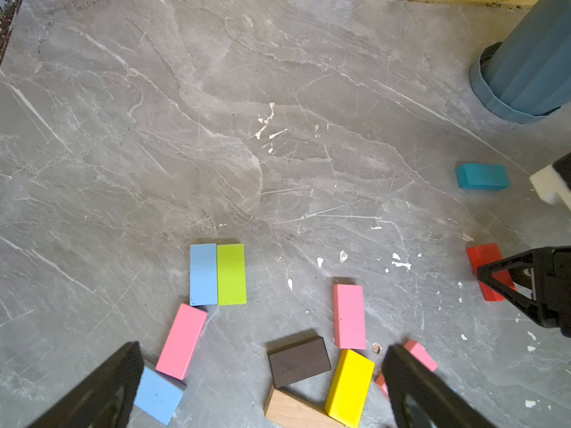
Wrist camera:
Input: Suppose the robot picks up the yellow block at pixel column 349, row 388, then the green block at pixel column 231, row 274. Which way does its hand move between the picks, right or left?
Output: left
Input: Suppose the image were accidentally flipped horizontally. Would the yellow block at pixel column 349, row 388 then show up to the left or right of the light blue block at pixel column 203, row 274?
Output: left
Input: In the camera image, the dark brown block at pixel column 299, row 361 is present on which side of the light blue block at pixel column 203, row 274: right or left?
Output: right
